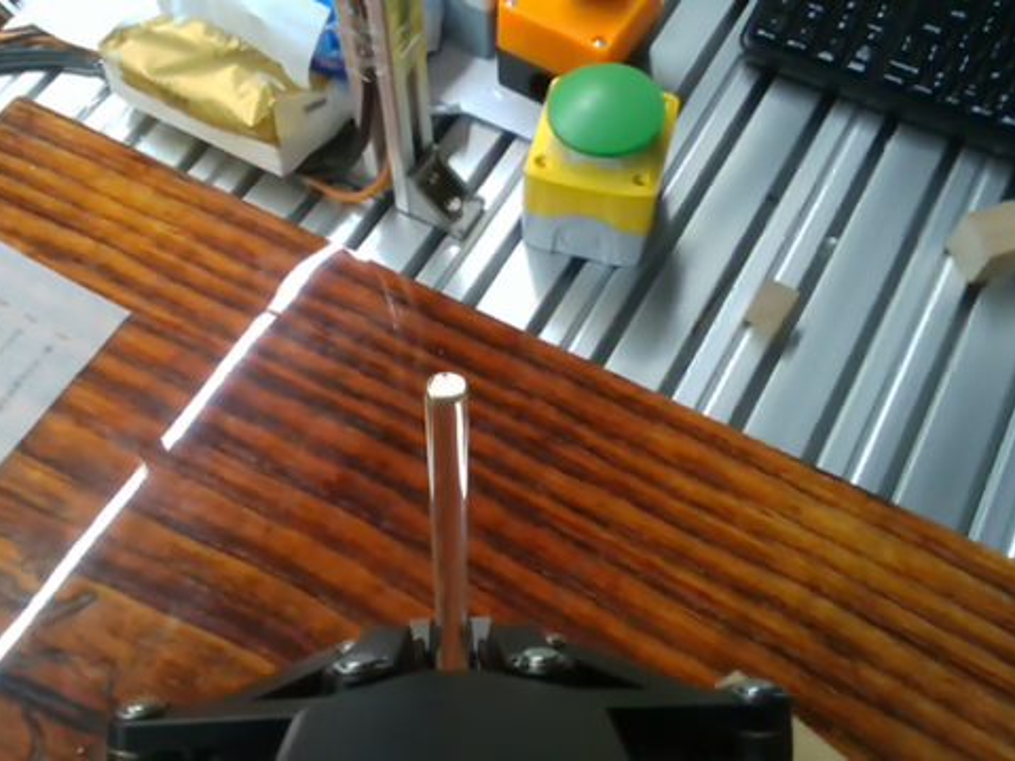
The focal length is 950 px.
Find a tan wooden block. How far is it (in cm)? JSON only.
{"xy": [994, 239], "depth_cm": 50.6}
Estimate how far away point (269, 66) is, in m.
0.534
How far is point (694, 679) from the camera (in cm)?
43.4
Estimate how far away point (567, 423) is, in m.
0.492
